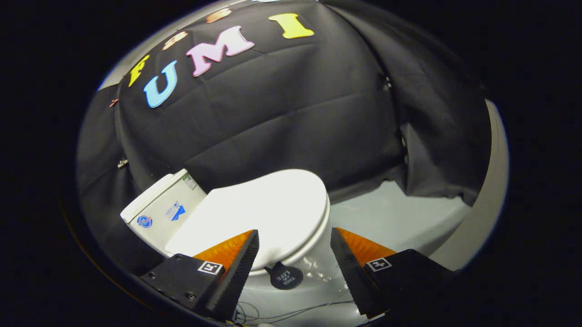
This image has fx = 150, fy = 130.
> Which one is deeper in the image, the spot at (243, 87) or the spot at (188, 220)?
the spot at (243, 87)
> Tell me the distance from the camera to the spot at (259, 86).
525 mm
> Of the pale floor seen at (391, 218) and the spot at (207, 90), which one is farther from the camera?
the pale floor seen at (391, 218)
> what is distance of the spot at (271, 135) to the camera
635 mm
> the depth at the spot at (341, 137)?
676 mm
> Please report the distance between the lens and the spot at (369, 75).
526 mm
